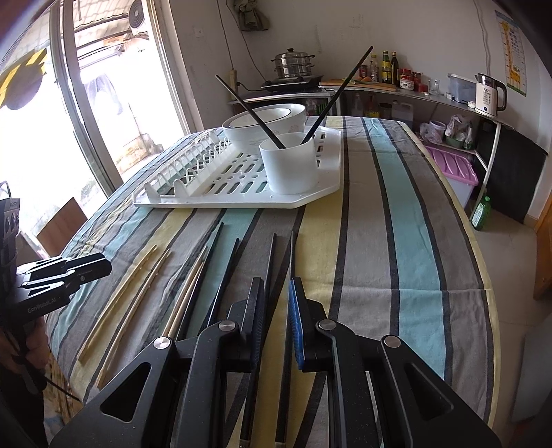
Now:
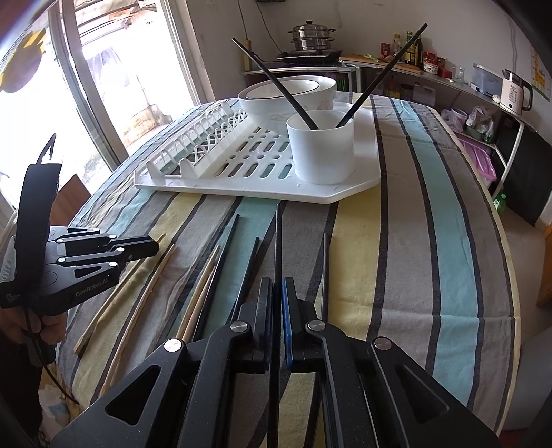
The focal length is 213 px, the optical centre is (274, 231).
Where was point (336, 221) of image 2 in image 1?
[303, 221]
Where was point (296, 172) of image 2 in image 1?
[270, 187]
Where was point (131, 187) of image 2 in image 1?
[131, 206]
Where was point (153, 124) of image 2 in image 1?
[145, 153]
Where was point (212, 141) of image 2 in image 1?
[201, 166]
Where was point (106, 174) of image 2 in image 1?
[101, 199]
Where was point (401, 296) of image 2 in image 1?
[359, 275]
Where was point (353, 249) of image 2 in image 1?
[316, 242]
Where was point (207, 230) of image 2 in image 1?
[197, 236]
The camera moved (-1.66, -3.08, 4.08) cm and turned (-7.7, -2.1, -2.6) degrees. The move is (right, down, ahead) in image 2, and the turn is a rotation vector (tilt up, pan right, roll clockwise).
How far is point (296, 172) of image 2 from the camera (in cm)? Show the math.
Match in image 1: (270, 187)
Lens distortion: small
With the camera's turn undone = (270, 187) rotated by (7.7, 2.1, 2.6) degrees = (281, 156)
Shift in y = 156 - 172 = -16 px
Pixels from centre = 156 - 231 = -75 px
Depth = (focal length · move down - pixels from centre · move ahead) / shift = (213 · (-3.08) - (-75) · 4.08) / (-16) = (-656.04 - (-306)) / (-16) = -350.04 / (-16) = 21.9 cm
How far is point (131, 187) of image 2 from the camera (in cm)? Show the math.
Match in image 1: (131, 206)
Lens distortion: too large to triangulate
Estimated depth ≈ 32.2 cm
